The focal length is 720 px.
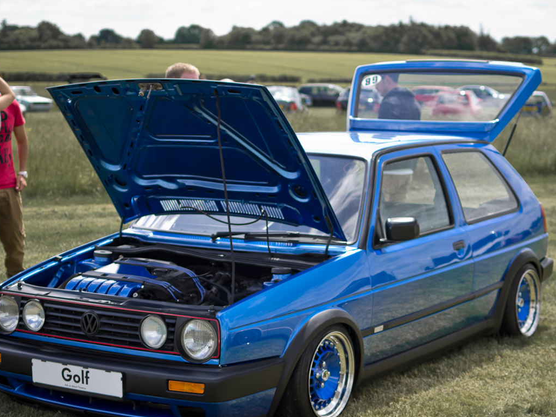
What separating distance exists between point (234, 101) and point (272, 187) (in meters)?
0.59

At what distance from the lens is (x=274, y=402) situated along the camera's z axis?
11.3ft

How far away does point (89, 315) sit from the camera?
3.45m

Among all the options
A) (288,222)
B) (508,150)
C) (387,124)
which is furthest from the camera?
(508,150)

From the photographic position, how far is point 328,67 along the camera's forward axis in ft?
216

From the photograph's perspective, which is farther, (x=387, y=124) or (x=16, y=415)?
(x=387, y=124)

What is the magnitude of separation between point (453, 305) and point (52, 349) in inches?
98.2

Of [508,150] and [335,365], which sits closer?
[335,365]

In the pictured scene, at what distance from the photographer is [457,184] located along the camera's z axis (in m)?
4.86

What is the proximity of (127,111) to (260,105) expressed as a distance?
34.2 inches

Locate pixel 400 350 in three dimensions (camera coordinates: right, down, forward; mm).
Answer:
(737, 851, 4261)

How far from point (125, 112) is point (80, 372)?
4.54 feet

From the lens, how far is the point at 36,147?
1272cm

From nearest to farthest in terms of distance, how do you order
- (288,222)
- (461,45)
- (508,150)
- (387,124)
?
(288,222) → (387,124) → (508,150) → (461,45)

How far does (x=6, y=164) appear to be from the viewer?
598cm

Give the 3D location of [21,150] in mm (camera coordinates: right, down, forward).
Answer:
(-2234, -503, 6262)

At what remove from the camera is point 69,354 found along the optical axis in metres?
3.50

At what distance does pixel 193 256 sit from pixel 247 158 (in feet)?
2.56

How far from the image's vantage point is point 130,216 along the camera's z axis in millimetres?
4584

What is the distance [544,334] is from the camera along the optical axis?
551cm

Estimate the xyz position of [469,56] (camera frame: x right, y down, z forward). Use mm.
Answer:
(15972, -12624, 59600)

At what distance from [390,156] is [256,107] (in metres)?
1.30

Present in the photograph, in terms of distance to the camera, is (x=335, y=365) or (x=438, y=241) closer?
(x=335, y=365)
